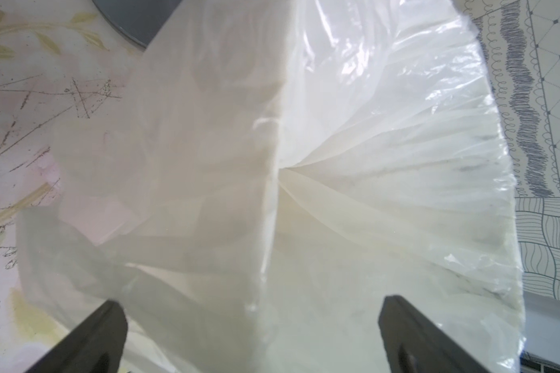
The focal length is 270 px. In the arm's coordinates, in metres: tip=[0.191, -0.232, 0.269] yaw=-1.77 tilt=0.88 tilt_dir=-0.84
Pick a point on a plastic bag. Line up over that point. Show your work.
Plastic bag: pixel (268, 155)
Spot straight below the gripper: (121, 248)
Error right in the image ~ -0.022 m (measured in the arm's xy plane; from this camera angle, the point appears right of the landing spot)
Error up in the image ~ 0.043 m
Image right, in the arm's axes = (cos(yaw), sin(yaw)) = (cos(-1.77), sin(-1.77)) = (-0.198, -0.980)
Image up, in the arm's axes = (-sin(yaw), cos(yaw)) = (0.980, -0.198)
Move = error right * image right + error up * image up = -0.022 * (-0.198, -0.980) + 0.043 * (0.980, -0.198) = (0.046, 0.013) m
Target = tip + move = (0.191, -0.232) + (0.046, 0.013) = (0.237, -0.219) m
Distance to move = sqrt(0.046**2 + 0.013**2) = 0.048 m
Lined up before the move (within 0.02 m)? 0.048 >= 0.02, so no
